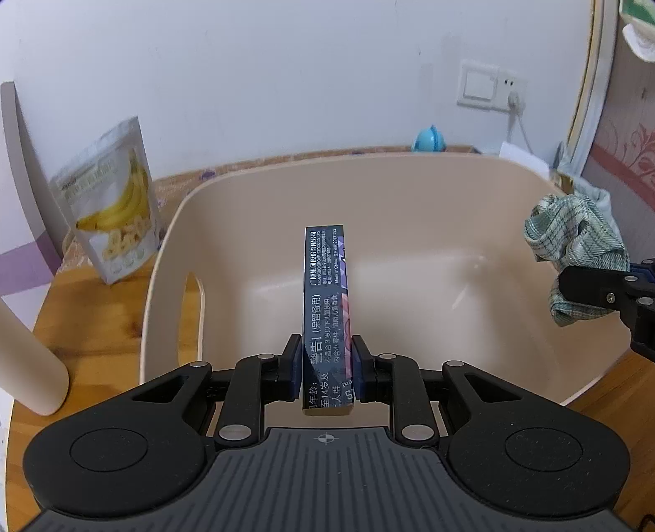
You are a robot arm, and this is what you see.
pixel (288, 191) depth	23.5 cm
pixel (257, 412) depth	6.9 cm
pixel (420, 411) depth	6.8 cm
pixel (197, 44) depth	33.6 cm
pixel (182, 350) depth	24.3 cm
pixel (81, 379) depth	21.2 cm
